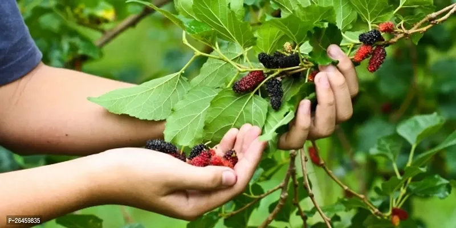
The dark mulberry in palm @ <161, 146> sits 84.1 centimetres from the camera.
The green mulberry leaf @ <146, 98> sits 89.6 centimetres from the camera.
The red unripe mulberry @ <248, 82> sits 84.8 centimetres from the camera.
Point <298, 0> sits 83.6 centimetres from the camera.
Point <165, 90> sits 90.1 centimetres from the camera.
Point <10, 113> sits 99.6 centimetres from the camera.
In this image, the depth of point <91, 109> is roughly 97.4 centimetres.
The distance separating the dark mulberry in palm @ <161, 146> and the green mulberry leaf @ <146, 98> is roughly 7.1 centimetres.
